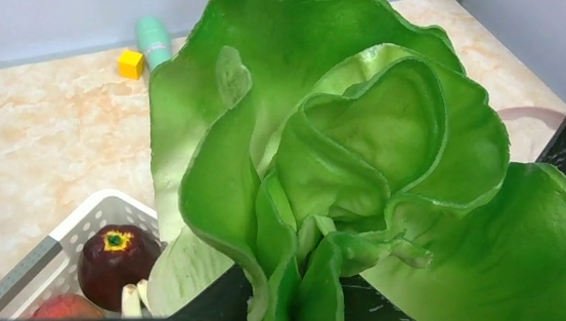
the point at (539, 21) depth beyond the point at (497, 279): 657 millimeters
the point at (537, 208) vs the point at (222, 206) farther: The point at (537, 208)
closer: the point at (485, 125) or the point at (38, 235): The point at (485, 125)
the point at (446, 192) depth: 112 millimeters
distance from the point at (222, 206) to the point at (446, 192): 59 millimeters
true distance the point at (38, 235) to the point at (539, 21): 836 millimeters
